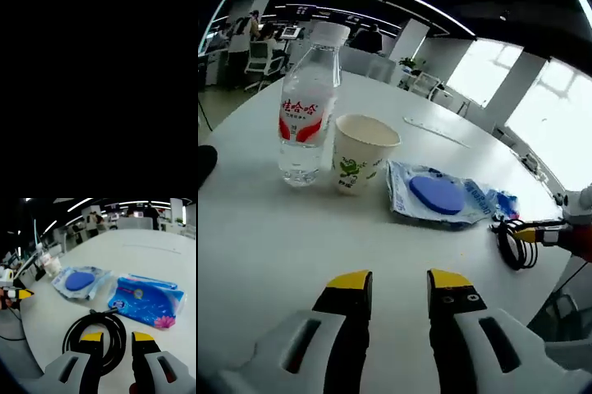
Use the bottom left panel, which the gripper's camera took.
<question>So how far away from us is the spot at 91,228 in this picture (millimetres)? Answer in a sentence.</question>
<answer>Looking through the camera, the spot at 91,228 is about 2516 mm away.</answer>
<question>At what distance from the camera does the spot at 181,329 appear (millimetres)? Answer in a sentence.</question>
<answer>The distance between the lens and the spot at 181,329 is 87 mm.</answer>
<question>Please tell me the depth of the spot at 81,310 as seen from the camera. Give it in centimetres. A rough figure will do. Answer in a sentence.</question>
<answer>The depth of the spot at 81,310 is 19 cm.</answer>
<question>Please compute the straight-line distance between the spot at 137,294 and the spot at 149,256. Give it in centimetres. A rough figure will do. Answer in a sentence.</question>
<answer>The spot at 137,294 and the spot at 149,256 are 19 cm apart.</answer>
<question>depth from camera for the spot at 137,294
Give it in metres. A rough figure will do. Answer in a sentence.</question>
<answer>The z-distance from the camera to the spot at 137,294 is 0.15 m.</answer>
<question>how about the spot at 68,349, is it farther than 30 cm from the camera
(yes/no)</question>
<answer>no</answer>
